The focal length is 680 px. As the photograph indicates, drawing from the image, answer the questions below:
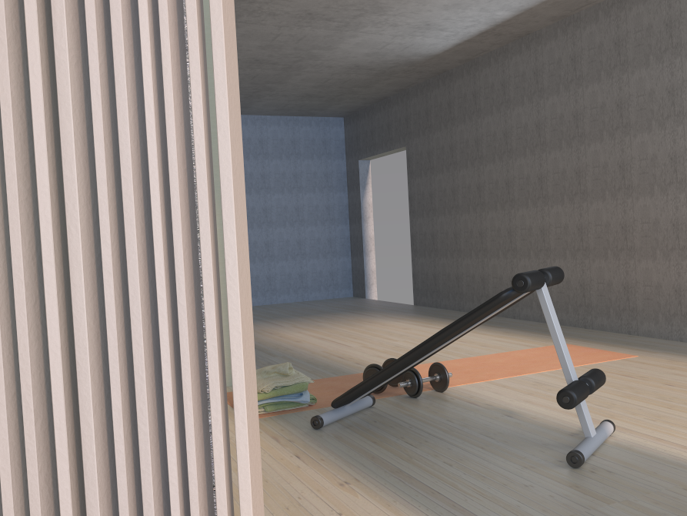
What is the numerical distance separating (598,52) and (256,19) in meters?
2.88

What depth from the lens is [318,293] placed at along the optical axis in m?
10.4

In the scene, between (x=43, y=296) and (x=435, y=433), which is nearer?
(x=43, y=296)

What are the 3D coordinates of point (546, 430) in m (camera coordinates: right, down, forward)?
(0.92, 0.79, 3.09)

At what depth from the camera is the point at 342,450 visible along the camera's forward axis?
9.76ft

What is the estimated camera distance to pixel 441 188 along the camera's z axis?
809cm

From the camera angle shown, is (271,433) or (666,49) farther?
(666,49)

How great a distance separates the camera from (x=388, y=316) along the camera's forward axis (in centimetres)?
774

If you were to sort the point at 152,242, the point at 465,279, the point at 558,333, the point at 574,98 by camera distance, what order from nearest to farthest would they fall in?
the point at 152,242 → the point at 558,333 → the point at 574,98 → the point at 465,279

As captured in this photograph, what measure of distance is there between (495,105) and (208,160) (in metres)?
6.62

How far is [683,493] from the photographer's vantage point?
2.30 metres

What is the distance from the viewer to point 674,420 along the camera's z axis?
3137 mm

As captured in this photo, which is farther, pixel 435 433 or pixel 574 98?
pixel 574 98

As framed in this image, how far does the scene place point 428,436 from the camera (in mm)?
3108

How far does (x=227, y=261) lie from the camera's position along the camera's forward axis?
0.84 m

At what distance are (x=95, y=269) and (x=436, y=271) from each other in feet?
25.1

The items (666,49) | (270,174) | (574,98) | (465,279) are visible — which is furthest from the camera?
(270,174)

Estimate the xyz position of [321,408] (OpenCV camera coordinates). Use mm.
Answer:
(-118, 823, 3724)

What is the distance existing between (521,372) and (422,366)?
694mm

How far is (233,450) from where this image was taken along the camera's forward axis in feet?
10.0

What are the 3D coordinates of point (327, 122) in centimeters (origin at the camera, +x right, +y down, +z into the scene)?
(-25, -205, 1041)

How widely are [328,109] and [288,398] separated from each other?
679 centimetres

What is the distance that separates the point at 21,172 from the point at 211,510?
47 cm
